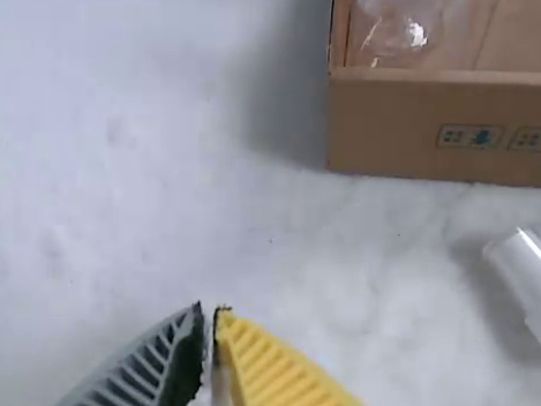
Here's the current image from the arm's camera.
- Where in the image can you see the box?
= [465, 122]
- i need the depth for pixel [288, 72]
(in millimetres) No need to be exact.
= 219
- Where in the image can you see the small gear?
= not in the image
